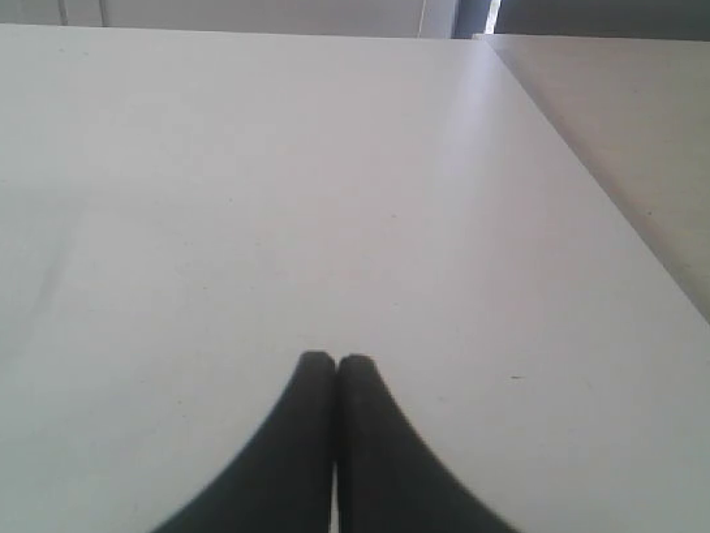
Out of the spot at pixel (315,30) and the spot at pixel (579,331), closest to the camera is the spot at pixel (579,331).
The depth of the spot at pixel (259,312) is 356 mm.
Comparing how far the spot at pixel (65,233) and the spot at pixel (438,14) are from the camera, the nearer is the spot at pixel (65,233).
The z-distance from the camera to the spot at pixel (543,201) is 463 mm.
From the viewpoint of this photo, the spot at pixel (3,141) is 480 mm away.
